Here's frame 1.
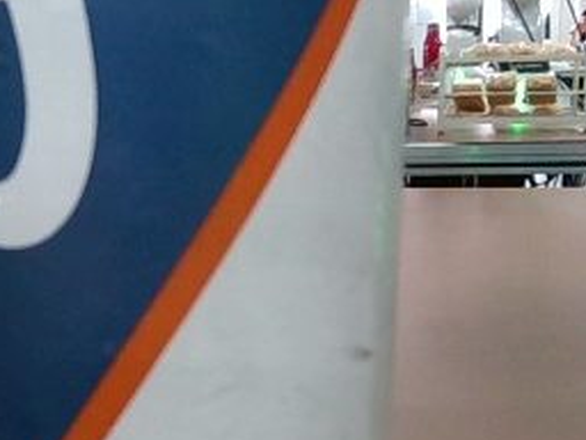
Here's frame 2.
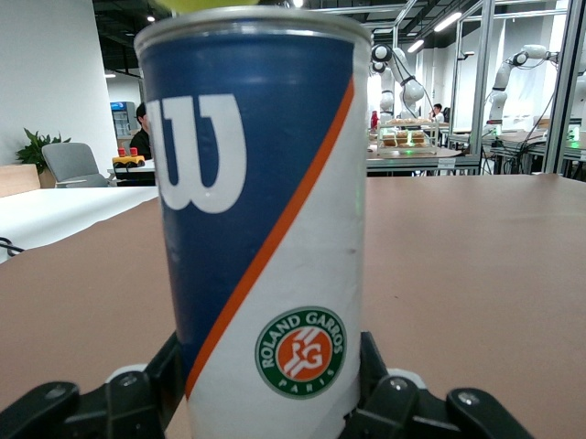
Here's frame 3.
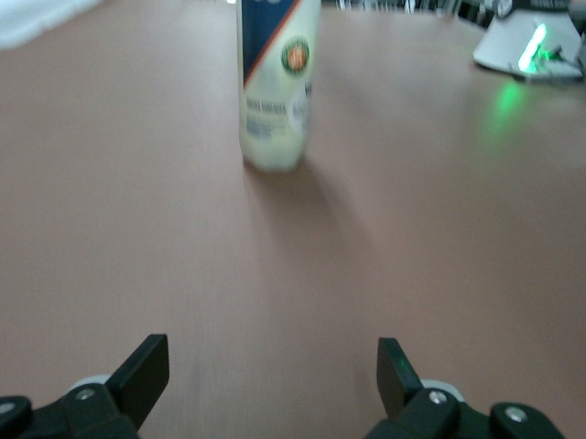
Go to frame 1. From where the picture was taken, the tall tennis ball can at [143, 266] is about 9.3 cm away.
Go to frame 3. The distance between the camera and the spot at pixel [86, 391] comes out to 10.4 cm.
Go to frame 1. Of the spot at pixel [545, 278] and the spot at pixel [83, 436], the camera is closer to the spot at pixel [83, 436].
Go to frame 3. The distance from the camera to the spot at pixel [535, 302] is 26.3 cm.
